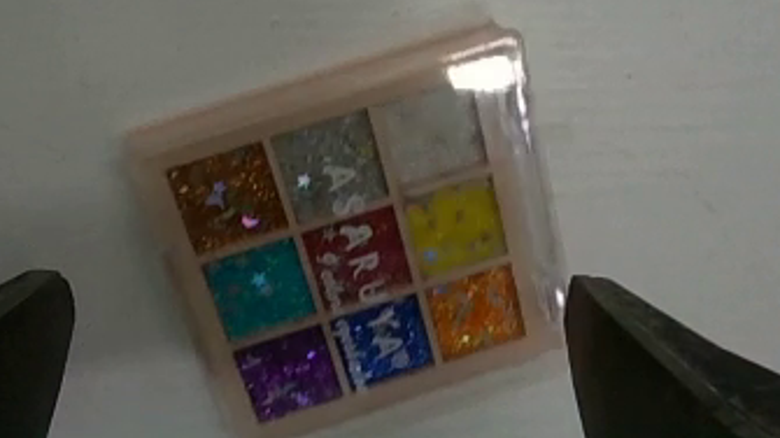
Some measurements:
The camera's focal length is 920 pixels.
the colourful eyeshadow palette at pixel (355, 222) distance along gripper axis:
2.2 cm
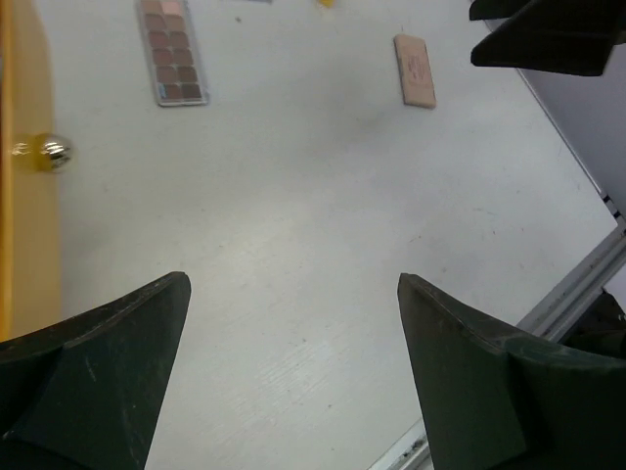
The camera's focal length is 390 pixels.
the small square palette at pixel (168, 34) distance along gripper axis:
34.9 cm
